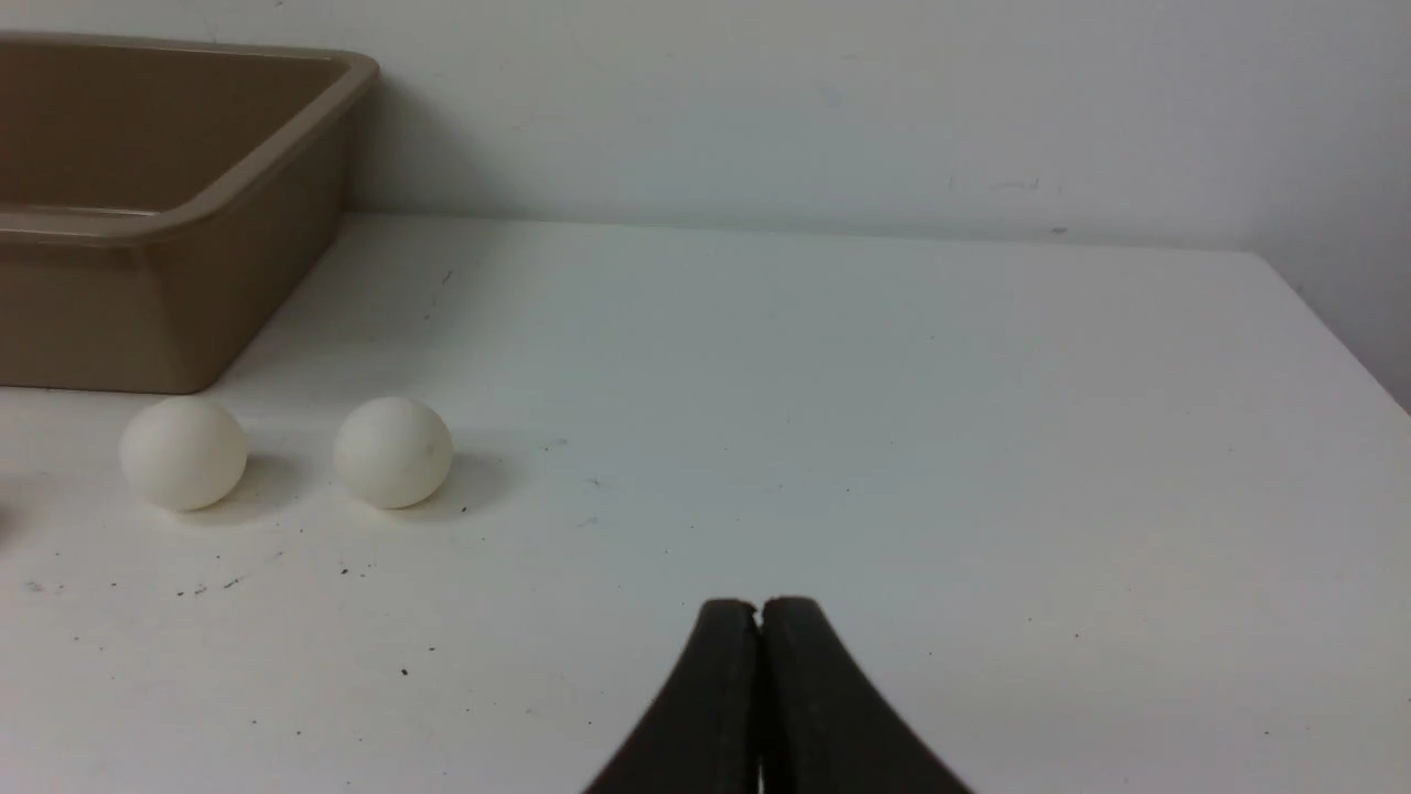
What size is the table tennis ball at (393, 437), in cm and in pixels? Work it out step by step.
Actual size ~ 4.0 cm
Endpoints: (393, 397), (393, 507)
Apparent size = 507 - 397 = 110 px
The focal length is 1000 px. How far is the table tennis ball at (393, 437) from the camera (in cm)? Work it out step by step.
Depth = focal length * actual size / apparent size = 1000 * 4.0 / 110 = 36.4 cm
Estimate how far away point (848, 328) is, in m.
0.490
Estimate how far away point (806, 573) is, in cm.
34.8
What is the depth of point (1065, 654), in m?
0.322
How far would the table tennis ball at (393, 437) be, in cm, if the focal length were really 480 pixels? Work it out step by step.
Depth = focal length * actual size / apparent size = 480 * 4.0 / 110 = 17.5 cm
